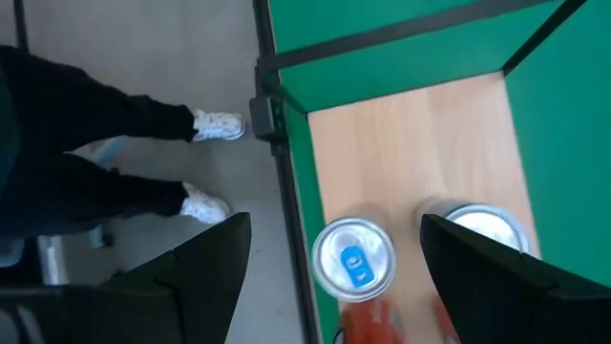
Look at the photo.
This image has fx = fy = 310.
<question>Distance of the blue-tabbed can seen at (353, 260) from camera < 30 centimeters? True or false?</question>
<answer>True.</answer>
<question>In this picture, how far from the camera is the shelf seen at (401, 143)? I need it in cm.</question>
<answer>31.3 centimeters.</answer>
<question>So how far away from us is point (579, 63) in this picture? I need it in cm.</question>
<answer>31.9 centimeters.</answer>
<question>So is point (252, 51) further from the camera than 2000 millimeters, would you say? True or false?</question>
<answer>False.</answer>
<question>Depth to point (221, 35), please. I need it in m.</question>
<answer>1.333 meters.</answer>
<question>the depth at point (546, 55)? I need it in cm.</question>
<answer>32.6 centimeters.</answer>
